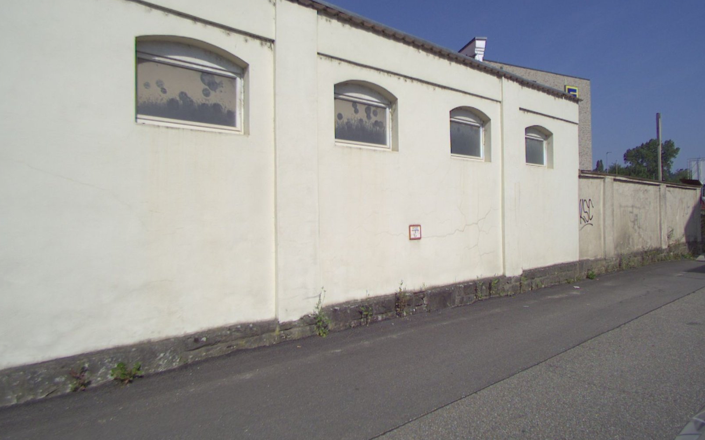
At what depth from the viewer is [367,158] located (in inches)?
234

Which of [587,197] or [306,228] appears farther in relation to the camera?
[587,197]

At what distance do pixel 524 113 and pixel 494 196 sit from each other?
1.89 m

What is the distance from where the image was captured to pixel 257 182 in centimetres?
486

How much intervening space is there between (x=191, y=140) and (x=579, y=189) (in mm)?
8778

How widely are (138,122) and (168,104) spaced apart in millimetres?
435

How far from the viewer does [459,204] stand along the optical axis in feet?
23.6

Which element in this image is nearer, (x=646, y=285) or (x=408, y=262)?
(x=408, y=262)

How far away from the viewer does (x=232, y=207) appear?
467cm

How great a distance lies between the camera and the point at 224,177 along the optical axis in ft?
15.2

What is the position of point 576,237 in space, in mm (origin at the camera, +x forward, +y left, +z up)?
(9812, -5053, -377)

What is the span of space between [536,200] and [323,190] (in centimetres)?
523

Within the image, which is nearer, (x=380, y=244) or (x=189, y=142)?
(x=189, y=142)

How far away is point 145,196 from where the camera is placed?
13.5 feet

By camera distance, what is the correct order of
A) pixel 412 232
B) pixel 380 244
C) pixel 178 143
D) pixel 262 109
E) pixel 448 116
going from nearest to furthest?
1. pixel 178 143
2. pixel 262 109
3. pixel 380 244
4. pixel 412 232
5. pixel 448 116

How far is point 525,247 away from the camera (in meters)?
8.49

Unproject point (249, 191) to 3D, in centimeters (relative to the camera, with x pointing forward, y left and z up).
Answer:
(480, 113, 31)

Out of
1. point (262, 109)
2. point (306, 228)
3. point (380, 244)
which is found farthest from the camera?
point (380, 244)

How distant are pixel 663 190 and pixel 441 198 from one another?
10.8 metres

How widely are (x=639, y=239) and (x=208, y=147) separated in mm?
12477

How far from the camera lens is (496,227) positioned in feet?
25.9

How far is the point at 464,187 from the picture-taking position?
286 inches

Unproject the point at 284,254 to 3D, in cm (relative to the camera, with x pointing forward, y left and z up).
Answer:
(500, 78, -38)
